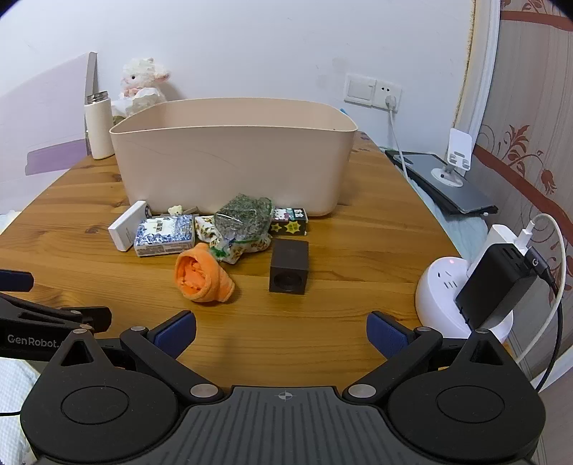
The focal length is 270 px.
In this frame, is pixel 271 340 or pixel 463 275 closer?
pixel 271 340

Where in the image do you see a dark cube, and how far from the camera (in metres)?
[289,266], 0.220 metres

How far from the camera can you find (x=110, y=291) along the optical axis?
216mm

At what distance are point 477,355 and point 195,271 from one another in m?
0.21

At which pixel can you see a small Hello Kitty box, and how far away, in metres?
(290, 220), 0.289 metres

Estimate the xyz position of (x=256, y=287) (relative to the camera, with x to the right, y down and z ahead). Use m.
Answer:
(-0.027, 0.034, 0.241)

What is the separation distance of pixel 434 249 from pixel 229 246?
0.831ft

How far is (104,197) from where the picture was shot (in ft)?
1.14

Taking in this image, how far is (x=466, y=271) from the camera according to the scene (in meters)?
0.23

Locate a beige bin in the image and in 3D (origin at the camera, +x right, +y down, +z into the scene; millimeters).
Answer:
[233, 160], at (-54, -93, 262)

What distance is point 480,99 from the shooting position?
22.85 inches

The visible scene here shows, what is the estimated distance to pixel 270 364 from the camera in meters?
0.18

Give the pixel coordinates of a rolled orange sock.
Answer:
(201,278)

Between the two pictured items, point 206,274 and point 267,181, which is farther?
point 267,181

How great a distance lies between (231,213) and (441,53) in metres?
0.82

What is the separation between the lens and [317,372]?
0.18m

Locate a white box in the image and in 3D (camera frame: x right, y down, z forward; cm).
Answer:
[128,226], at (-17.4, -2.7, 25.7)

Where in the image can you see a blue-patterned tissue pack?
(164, 236)

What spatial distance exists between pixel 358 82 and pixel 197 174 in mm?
616

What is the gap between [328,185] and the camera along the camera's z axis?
29.3 cm

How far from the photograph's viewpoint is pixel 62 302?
0.641ft

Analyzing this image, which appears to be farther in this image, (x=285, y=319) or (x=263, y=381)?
(x=285, y=319)

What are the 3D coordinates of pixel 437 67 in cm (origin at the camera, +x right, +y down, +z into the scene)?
(46.1, -55.7, 57.3)
